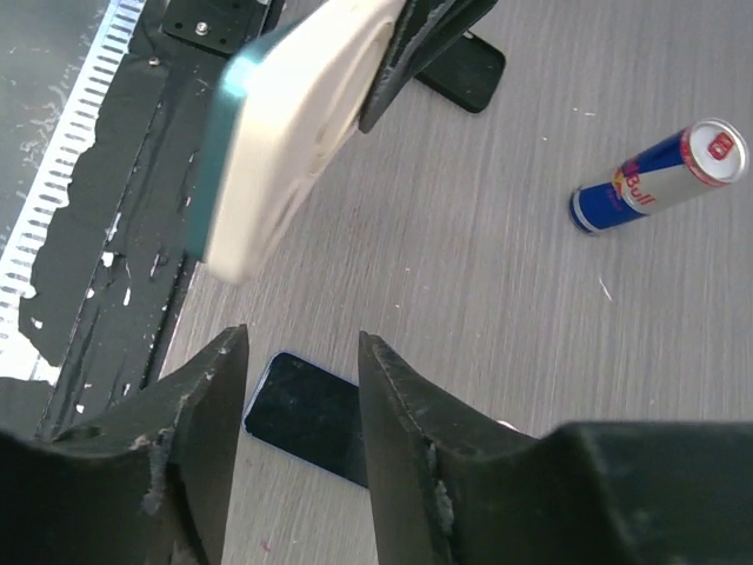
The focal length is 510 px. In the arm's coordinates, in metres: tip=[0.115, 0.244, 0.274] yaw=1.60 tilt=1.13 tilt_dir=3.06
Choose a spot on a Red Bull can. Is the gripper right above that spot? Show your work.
Red Bull can: at (694, 164)
Spot straight below the gripper: (231, 383)
Gap right in the image ~ 0.320 m
Gap up in the image ~ 0.156 m
Image right, in the arm's axes = (cos(yaw), sin(yaw)) = (cos(1.60), sin(1.60)) = (-0.029, 1.000)
Image up, in the arm's axes = (-sin(yaw), cos(yaw)) = (-1.000, -0.029)
Move = gap right * image right + gap up * image up = 0.320 * (-0.029, 1.000) + 0.156 * (-1.000, -0.029) = (-0.165, 0.315) m
Goal = tip + move = (0.115, 0.244) + (-0.165, 0.315) = (-0.050, 0.559) m
Distance to move = sqrt((-0.165)**2 + 0.315**2) = 0.356 m
Lined up (within 0.02 m)? 0.356 >= 0.02, so no
